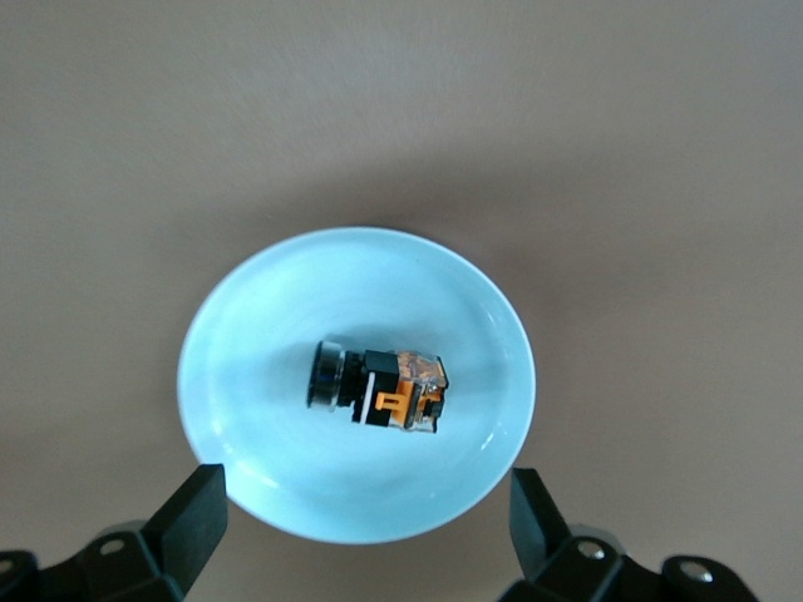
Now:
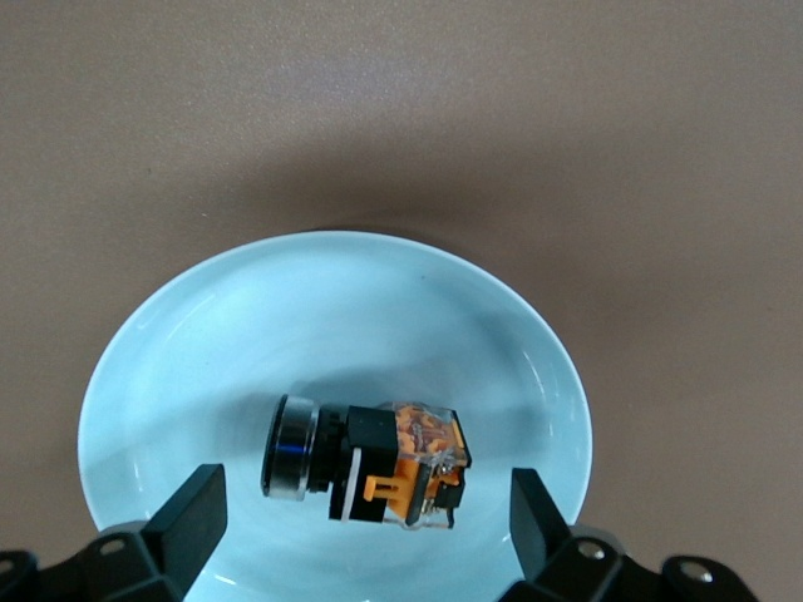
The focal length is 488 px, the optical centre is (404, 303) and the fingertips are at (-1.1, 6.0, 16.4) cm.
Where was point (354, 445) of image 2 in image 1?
[370, 370]
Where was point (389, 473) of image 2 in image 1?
[393, 391]
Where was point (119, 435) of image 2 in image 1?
[205, 369]
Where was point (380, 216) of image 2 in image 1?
[390, 218]
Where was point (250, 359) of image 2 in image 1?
[296, 317]
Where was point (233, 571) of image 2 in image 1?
[278, 476]
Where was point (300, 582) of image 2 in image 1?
[326, 484]
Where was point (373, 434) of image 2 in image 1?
[382, 365]
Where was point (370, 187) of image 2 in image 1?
[383, 198]
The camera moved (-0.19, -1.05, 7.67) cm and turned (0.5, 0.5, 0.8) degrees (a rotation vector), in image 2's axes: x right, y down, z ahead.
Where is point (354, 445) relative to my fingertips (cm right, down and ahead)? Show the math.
Match in image 1: (370, 370)
Lens distortion: small
Corrected for the turn = (370, 370) rotated by (-0.5, -0.5, -0.8) degrees = (367, 375)
Disparity in y = 375 - 445 = -70 px
Pixels from centre = 375 - 303 = 72 px
Depth = (focal length * move down - pixels from centre * move ahead) / disparity = (488 * (-1.05) - 72 * 7.67) / (-70) = (-512.4 - 552.24) / (-70) = -1064.64 / (-70) = 15.2 cm
Right of the camera = (x - centre x) * depth / focal length = (354 - 404) * 15.2 / 488 = -1.6 cm
Down from the camera = (y - centre y) * depth / focal length = (445 - 303) * 15.2 / 488 = 4.4 cm
From the fingertips = (right, down, depth) - fingertips = (-1.6, 4.4, 15.2) - (-1.1, 6.0, 16.4) = (-0.5, -1.6, -1.2) cm
Would the fingertips close on that exact spot? maybe
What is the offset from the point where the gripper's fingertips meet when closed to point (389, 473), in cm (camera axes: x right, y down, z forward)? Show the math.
Match in image 1: (393, 391)
Lens distortion: small
Corrected for the turn = (393, 391) rotated by (-0.5, -0.5, -0.8) degrees = (390, 396)
Disparity in y = 396 - 473 = -77 px
Pixels from centre = 396 - 303 = 93 px
Depth = (focal length * move down - pixels from centre * move ahead) / disparity = (488 * (-1.05) - 93 * 7.67) / (-77) = (-512.4 - 713.31) / (-77) = -1225.71 / (-77) = 15.9 cm
Right of the camera = (x - centre x) * depth / focal length = (389 - 404) * 15.9 / 488 = -0.5 cm
Down from the camera = (y - centre y) * depth / focal length = (473 - 303) * 15.9 / 488 = 5.5 cm
From the fingertips = (right, down, depth) - fingertips = (-0.5, 5.5, 15.9) - (-1.1, 6.0, 16.4) = (0.6, -0.5, -0.5) cm
Would the fingertips close on that exact spot? yes
